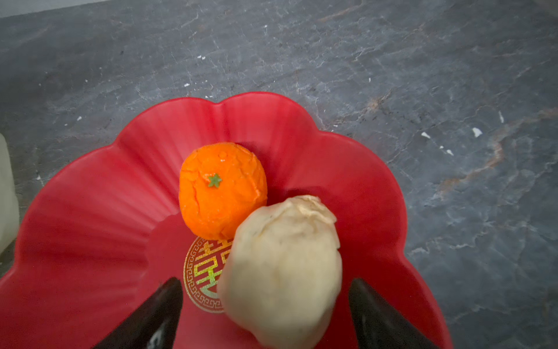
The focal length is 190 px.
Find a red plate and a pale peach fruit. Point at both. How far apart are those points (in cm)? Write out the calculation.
Red plate: at (90, 211), depth ≈ 15.2 cm
Pale peach fruit: at (280, 265), depth ≈ 9.5 cm
Gap across the image ≈ 14.5 cm
Depth gap = 15.2 - 9.5 = 5.7 cm
Straight-line distance = √(gap across the image² + depth gap²) = √(14.5² + 5.7²) = 15.6 cm
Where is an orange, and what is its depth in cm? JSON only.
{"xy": [221, 190], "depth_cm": 12.7}
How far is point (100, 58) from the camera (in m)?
0.299
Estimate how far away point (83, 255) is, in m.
0.142
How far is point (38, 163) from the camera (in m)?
0.221
